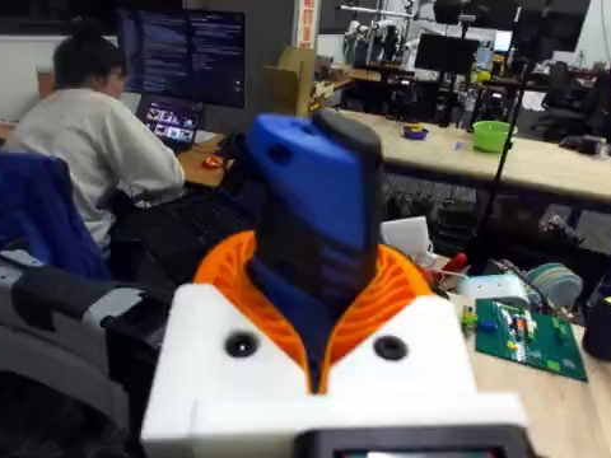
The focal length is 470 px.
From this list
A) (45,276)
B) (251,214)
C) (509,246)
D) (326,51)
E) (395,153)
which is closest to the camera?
(45,276)

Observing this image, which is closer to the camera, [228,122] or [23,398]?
[23,398]

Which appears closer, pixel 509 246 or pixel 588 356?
pixel 588 356

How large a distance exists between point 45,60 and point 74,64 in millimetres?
1138

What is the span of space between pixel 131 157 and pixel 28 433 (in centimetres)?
94.7

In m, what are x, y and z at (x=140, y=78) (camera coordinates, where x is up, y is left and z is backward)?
(0.655, 0.714, -1.998)

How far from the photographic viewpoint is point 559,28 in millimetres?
4825

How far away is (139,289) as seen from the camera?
1.439ft

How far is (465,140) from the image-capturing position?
97.88 inches

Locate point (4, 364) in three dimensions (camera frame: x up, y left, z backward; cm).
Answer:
(-14.2, 31.6, -48.5)

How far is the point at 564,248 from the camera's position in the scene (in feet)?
5.61

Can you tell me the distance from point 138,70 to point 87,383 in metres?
1.83

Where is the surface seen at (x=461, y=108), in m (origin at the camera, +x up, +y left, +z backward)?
(1.087, -1.404, -4.200)

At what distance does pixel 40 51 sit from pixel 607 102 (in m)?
4.71

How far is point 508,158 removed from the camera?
2.13 metres

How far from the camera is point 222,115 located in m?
2.22

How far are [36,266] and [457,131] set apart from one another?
2.56 metres

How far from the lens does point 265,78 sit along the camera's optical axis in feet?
7.57

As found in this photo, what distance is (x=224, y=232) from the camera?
1048 millimetres

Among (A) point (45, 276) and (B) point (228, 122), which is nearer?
(A) point (45, 276)

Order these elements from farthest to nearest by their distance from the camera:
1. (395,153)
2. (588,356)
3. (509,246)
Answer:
1. (395,153)
2. (509,246)
3. (588,356)

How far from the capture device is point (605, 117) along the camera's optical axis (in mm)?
4376

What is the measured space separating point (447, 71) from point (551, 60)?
163.0 centimetres
